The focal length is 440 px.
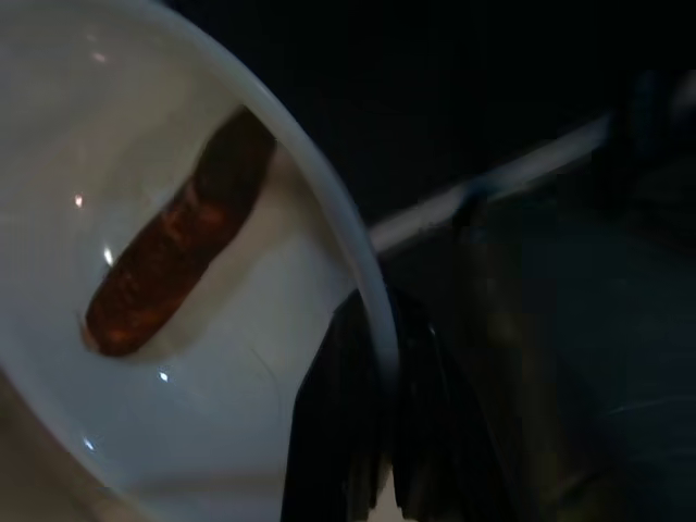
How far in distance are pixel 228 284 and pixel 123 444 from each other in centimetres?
7.9

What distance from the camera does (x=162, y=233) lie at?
0.132m

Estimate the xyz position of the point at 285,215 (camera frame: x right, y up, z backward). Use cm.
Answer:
(-1.7, 1.3, -11.9)

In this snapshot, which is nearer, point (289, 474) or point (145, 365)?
point (289, 474)

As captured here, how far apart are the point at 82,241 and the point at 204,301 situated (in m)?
0.050

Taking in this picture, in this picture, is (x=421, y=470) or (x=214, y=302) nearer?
(x=421, y=470)

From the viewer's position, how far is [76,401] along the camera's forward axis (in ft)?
0.534

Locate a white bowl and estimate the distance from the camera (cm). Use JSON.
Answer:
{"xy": [129, 129], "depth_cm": 12.8}

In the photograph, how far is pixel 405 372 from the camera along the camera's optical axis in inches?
2.79

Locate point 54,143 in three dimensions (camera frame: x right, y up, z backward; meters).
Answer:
(-0.092, 0.037, -0.134)

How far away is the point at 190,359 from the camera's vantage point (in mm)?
154

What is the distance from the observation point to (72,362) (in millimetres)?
162

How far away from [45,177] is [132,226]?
0.106 feet

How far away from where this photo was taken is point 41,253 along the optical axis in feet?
0.495

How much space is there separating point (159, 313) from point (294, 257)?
0.060 m

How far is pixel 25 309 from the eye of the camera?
155 mm

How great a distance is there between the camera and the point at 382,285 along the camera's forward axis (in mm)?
77
